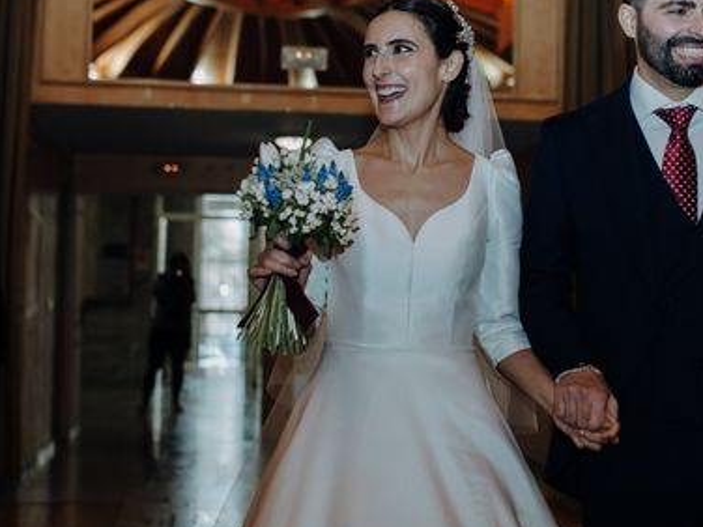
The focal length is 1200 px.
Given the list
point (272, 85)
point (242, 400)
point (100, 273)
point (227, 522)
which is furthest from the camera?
point (100, 273)

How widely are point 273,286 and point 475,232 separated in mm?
464

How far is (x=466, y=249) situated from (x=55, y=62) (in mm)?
4986

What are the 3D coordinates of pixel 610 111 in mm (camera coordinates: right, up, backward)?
(526, 309, -2401)

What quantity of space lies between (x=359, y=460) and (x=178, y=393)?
9103mm

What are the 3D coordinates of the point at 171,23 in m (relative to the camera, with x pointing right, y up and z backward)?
(-1.08, 1.45, -7.26)

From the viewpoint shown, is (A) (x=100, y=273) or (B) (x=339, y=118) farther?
(A) (x=100, y=273)

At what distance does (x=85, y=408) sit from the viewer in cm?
1227

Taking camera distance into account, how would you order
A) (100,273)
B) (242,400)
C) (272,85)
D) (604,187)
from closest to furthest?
(604,187) → (272,85) → (242,400) → (100,273)

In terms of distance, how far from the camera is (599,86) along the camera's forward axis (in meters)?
7.19

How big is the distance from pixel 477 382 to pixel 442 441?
0.63 feet

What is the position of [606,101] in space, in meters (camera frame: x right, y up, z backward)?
(0.53, 0.33, -2.44)

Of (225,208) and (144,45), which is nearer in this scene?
(144,45)

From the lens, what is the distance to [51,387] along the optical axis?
351 inches

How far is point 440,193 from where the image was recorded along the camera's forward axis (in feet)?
8.87

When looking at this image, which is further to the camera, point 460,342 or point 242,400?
point 242,400

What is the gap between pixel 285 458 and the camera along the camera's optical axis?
8.18 feet

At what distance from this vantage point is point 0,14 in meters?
6.96

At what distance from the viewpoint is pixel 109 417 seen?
11.2 meters

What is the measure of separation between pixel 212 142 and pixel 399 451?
6.41m

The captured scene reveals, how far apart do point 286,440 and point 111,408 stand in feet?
32.6

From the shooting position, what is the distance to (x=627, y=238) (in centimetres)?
228

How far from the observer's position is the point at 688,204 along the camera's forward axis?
2.28 metres
